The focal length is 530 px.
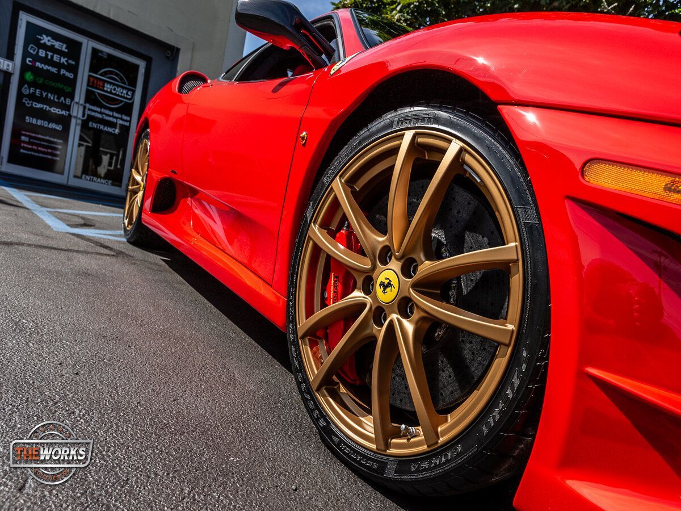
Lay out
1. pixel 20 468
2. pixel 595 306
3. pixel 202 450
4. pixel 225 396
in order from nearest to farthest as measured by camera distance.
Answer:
pixel 595 306 < pixel 20 468 < pixel 202 450 < pixel 225 396

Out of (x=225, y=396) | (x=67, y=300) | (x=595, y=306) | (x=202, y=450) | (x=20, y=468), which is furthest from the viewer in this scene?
(x=67, y=300)

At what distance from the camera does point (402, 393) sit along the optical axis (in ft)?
4.29

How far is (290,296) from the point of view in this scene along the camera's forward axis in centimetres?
153

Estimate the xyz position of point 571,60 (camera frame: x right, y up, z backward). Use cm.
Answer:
(42, 36, -96)

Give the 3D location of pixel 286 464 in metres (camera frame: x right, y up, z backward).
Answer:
(-0.13, -0.49, -1.24)

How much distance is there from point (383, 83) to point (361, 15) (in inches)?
37.9

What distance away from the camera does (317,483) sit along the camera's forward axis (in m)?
1.20

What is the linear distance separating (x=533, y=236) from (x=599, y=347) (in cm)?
22

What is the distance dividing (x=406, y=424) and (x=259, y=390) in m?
0.54

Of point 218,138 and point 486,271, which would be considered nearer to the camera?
point 486,271

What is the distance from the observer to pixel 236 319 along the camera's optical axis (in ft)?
7.70

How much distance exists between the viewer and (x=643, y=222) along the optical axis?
0.82 meters

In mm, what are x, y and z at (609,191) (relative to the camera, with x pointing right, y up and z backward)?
(431, 102, -847)

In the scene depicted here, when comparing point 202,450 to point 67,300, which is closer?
point 202,450

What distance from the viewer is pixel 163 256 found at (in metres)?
3.37

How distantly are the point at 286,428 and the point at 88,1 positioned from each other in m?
9.15

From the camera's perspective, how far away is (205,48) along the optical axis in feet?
32.2

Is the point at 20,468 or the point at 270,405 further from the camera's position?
the point at 270,405

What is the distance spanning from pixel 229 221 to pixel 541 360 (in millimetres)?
1425

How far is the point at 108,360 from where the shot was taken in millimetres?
1600

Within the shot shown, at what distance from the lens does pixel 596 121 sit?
896 millimetres

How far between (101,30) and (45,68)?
1109 mm
